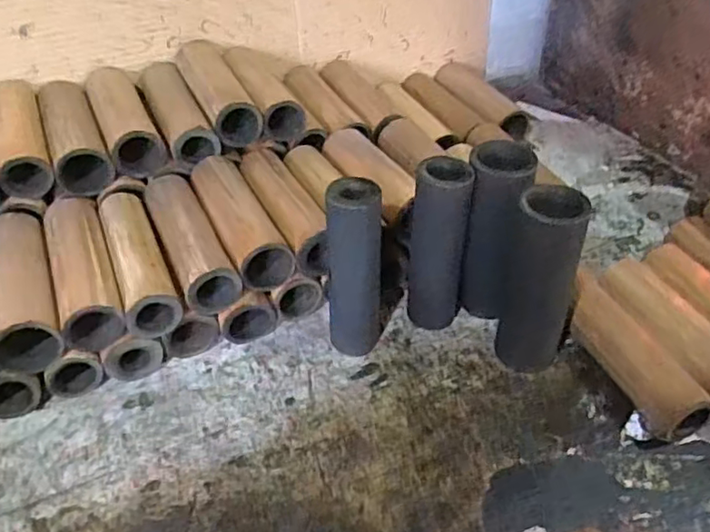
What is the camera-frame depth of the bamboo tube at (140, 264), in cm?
61.0
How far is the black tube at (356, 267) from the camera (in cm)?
55.7
